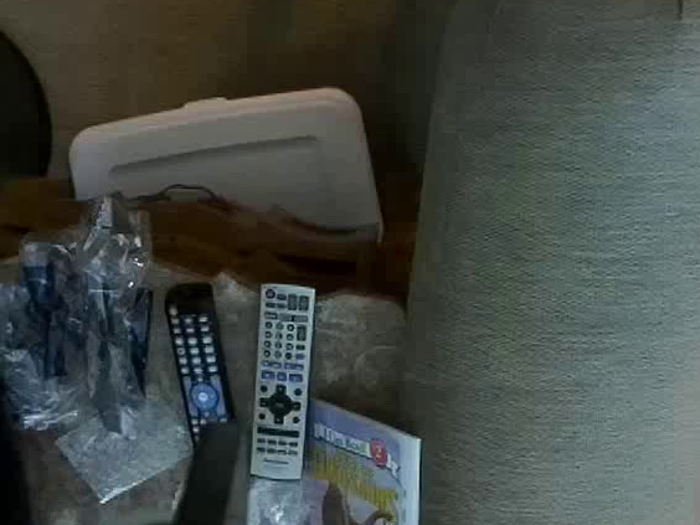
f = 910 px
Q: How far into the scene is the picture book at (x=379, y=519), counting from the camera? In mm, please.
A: Its depth is about 819 millimetres.
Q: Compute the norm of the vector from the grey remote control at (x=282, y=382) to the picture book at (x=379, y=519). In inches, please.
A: 6.1 inches
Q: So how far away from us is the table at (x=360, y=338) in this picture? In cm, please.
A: About 85.4 centimetres.
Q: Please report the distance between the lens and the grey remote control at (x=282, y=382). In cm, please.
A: Its depth is about 84.8 centimetres.
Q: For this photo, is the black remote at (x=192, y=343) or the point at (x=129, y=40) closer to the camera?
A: It's the black remote at (x=192, y=343).
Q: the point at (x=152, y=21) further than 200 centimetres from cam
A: no
